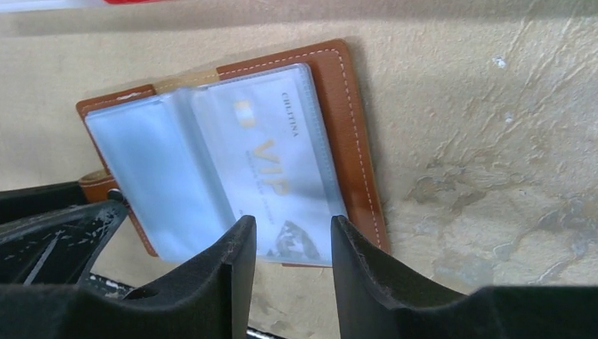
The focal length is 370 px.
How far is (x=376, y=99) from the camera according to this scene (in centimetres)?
14.4

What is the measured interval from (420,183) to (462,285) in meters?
0.054

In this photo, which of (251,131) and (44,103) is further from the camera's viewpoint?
(44,103)

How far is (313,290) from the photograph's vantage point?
0.205 metres

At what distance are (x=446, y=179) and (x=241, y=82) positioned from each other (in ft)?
0.296

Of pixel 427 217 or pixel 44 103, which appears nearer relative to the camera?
pixel 427 217

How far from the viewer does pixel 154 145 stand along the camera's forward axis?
18.7 centimetres

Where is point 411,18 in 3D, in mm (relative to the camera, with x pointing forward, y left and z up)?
(127, -38, 51)

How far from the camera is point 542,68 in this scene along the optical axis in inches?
4.64

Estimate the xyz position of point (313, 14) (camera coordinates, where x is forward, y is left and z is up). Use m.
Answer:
(0.139, -0.005, 0.057)

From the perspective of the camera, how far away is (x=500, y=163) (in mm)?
136

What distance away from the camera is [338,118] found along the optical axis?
0.147 m

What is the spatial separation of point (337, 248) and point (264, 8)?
9.5 cm

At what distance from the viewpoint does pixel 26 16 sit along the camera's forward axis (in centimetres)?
20.0

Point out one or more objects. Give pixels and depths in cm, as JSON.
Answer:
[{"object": "pale VIP credit card", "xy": [278, 169], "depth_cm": 16.3}]

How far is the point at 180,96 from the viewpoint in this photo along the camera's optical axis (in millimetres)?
168

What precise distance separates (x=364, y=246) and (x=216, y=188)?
98 millimetres

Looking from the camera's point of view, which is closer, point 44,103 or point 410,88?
point 410,88
